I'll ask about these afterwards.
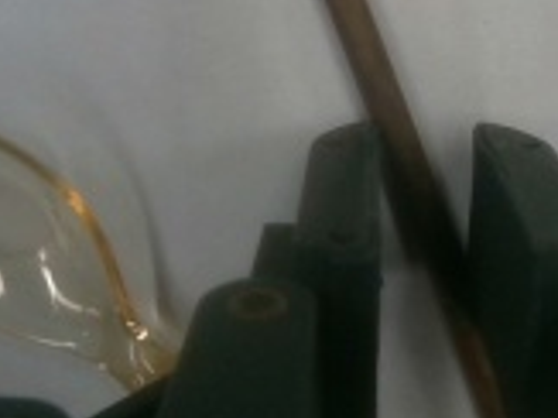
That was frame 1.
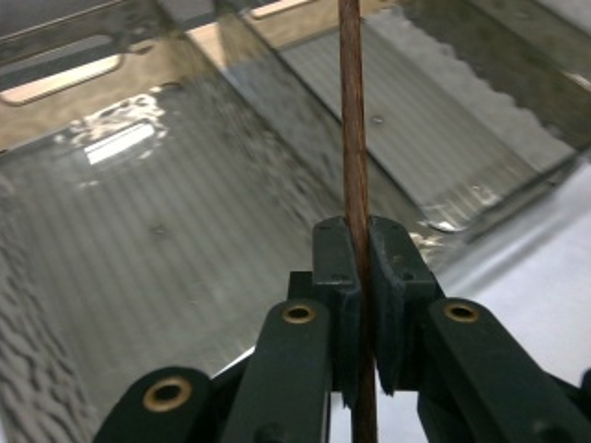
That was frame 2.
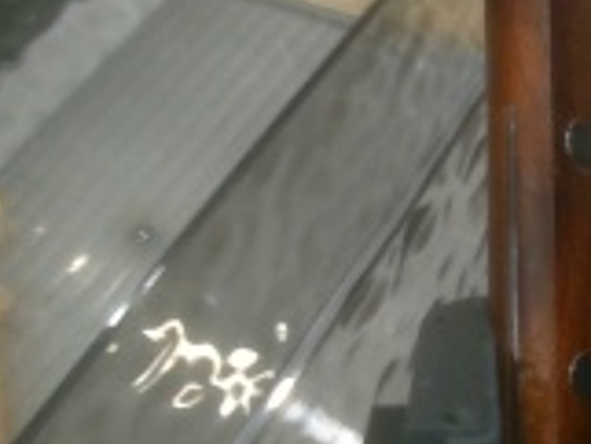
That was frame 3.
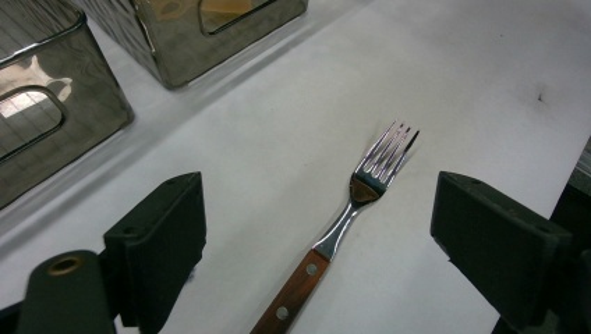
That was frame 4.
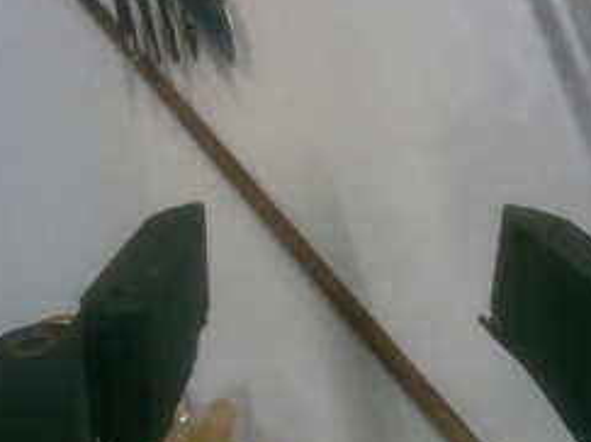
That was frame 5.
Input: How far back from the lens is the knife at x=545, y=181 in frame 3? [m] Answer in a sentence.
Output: As far as I can tell, the knife at x=545, y=181 in frame 3 is 0.082 m from the camera.
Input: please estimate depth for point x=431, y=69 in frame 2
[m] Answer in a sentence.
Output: As far as I can tell, point x=431, y=69 in frame 2 is 0.340 m from the camera.
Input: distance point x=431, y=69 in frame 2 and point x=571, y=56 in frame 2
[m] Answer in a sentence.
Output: Point x=571, y=56 in frame 2 lies at a distance from point x=431, y=69 in frame 2 of about 0.106 m.
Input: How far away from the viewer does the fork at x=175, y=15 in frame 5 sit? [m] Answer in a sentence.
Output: The fork at x=175, y=15 in frame 5 sits 0.172 m from the camera.
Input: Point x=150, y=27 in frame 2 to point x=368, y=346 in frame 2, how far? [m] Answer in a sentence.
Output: The estimated distance from point x=368, y=346 in frame 2 to point x=150, y=27 in frame 2 is 0.296 m.
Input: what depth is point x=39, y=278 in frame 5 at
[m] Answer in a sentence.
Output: The camera sees point x=39, y=278 in frame 5 at a depth of 0.156 m.
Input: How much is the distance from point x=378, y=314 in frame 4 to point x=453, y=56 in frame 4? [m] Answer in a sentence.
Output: The straight-line distance between point x=378, y=314 in frame 4 and point x=453, y=56 in frame 4 is 0.229 m.
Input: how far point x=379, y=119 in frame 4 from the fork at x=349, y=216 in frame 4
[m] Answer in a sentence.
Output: Point x=379, y=119 in frame 4 and the fork at x=349, y=216 in frame 4 are 0.083 m apart.
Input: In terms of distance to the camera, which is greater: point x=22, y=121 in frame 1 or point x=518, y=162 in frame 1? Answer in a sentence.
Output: Comparing point x=22, y=121 in frame 1 with point x=518, y=162 in frame 1, the object at greater depth is point x=22, y=121 in frame 1.
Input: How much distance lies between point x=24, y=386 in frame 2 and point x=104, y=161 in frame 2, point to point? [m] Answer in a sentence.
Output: distance from point x=24, y=386 in frame 2 to point x=104, y=161 in frame 2 is roughly 0.173 m
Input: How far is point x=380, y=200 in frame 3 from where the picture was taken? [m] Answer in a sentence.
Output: Looking through the camera, point x=380, y=200 in frame 3 is about 0.261 m away.
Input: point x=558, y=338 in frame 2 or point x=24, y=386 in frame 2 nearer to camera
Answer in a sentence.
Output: Depth-wise, of point x=558, y=338 in frame 2 and point x=24, y=386 in frame 2, the nearer is point x=24, y=386 in frame 2.
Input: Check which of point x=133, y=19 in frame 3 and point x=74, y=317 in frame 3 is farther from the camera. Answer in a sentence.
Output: Measured from the camera, the farther of point x=133, y=19 in frame 3 and point x=74, y=317 in frame 3 is point x=133, y=19 in frame 3.
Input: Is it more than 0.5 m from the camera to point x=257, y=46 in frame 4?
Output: No.
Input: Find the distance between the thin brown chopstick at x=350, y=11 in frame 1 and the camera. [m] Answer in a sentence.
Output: From where the picture was taken, the thin brown chopstick at x=350, y=11 in frame 1 is about 0.106 m away.
